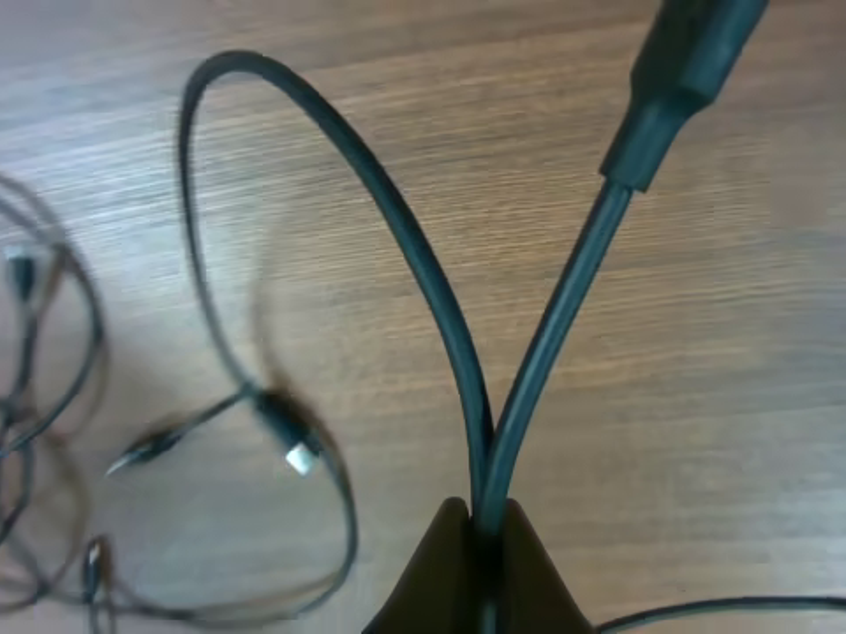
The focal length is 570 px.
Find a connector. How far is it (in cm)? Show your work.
Pixel: (702, 27)
Edges: (636, 62), (711, 102)
Size in pixels = sqrt((711 - 636)^2 + (102 - 62)^2) = 85 px
True size ≈ 1.0 cm
Depth = focal length * true size / size in pixels = 570 * 1.0 / 85 = 6.7 cm
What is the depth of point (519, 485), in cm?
27.5
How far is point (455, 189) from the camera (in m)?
0.25
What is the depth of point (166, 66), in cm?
24.6
